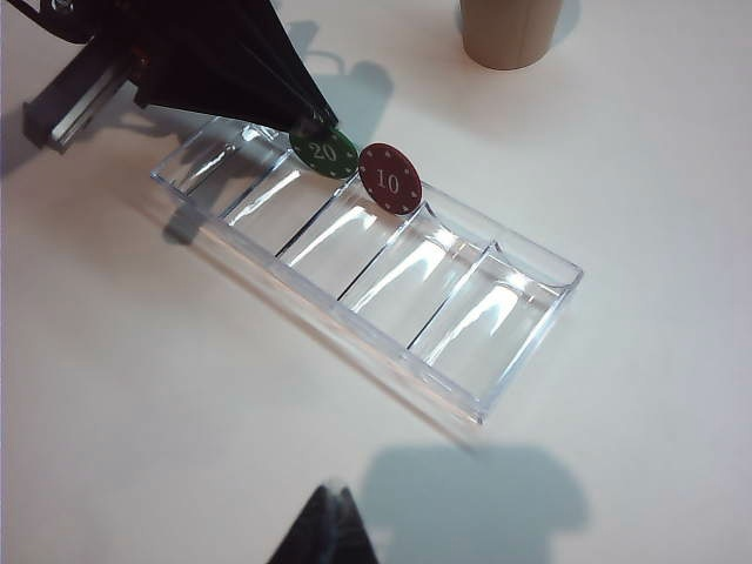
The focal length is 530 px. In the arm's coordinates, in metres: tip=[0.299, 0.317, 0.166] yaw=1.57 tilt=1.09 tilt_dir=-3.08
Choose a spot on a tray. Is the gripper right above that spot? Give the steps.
Tray: at (517, 342)
Spot straight below the gripper: (397, 548)
Offset right in the image ≈ 0.053 m
Offset up in the image ≈ 0.082 m
Image right, in the arm's axes = (cos(yaw), sin(yaw)) = (cos(1.57), sin(1.57)) = (0.001, 1.000)
Image up, in the arm's axes = (-sin(yaw), cos(yaw)) = (-1.000, 0.001)
Move = offset right · image right + offset up · image up = 0.053 · (0.001, 1.000) + 0.082 · (-1.000, 0.001) = (-0.082, 0.053) m
Goal = tip + move = (0.299, 0.317) + (-0.082, 0.053) = (0.217, 0.370) m
Distance to move = √((-0.082)² + 0.053²) = 0.098 m
Lined up (within 0.02 m)? 0.098 ≥ 0.02, so no
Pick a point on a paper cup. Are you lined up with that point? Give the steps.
Paper cup: at (510, 31)
Spot straight below the gripper: (397, 548)
Offset right in the image ≈ 0.063 m
Offset up in the image ≈ 0.248 m
Image right, in the arm's axes = (cos(yaw), sin(yaw)) = (cos(1.57), sin(1.57)) = (0.001, 1.000)
Image up, in the arm's axes = (-sin(yaw), cos(yaw)) = (-1.000, 0.001)
Move = offset right · image right + offset up · image up = 0.063 · (0.001, 1.000) + 0.248 · (-1.000, 0.001) = (-0.248, 0.063) m
Goal = tip + move = (0.299, 0.317) + (-0.248, 0.063) = (0.051, 0.380) m
Distance to move = √((-0.248)² + 0.063²) = 0.256 m
Lined up (within 0.02 m)? 0.256 ≥ 0.02, so no
